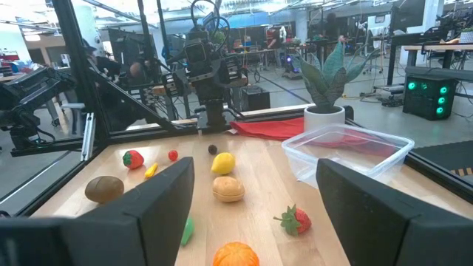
Q1. Are the gripper fingertips closer than 0.7 m to the yellow lemon near (x=224, y=161)?
A1. yes

Q2. what's the in-plane offset to the red toy strawberry near (x=296, y=222) from the tool tip's line
A2. 0.070 m right and 0.171 m down should do it.

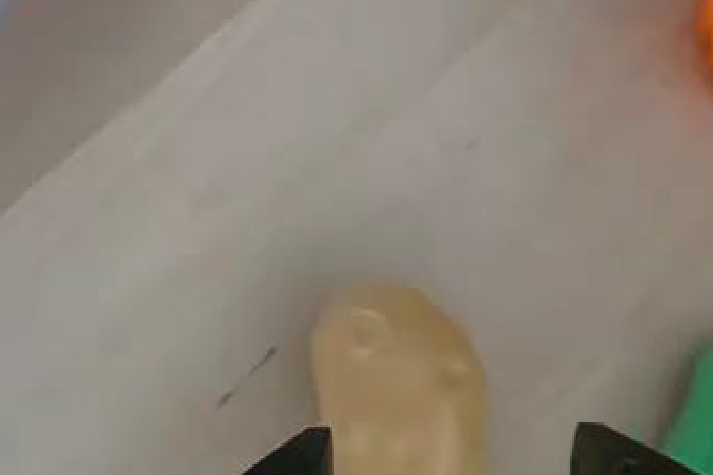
Q3. Are the gripper fingertips closer than 0.1 m to the tan toy potato?
A3. yes

